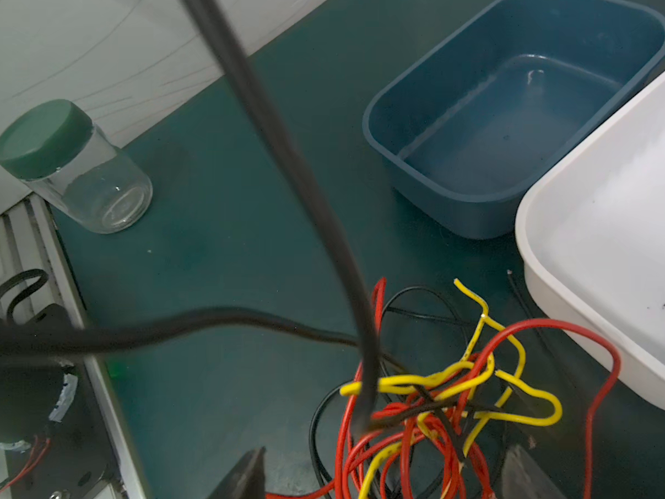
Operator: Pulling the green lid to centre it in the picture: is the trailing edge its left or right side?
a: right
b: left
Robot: b
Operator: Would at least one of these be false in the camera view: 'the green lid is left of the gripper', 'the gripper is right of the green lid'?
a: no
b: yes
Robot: a
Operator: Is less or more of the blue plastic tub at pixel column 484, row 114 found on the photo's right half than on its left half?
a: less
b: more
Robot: b
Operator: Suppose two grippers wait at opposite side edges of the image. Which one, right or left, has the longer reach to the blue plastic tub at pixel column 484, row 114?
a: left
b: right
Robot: a
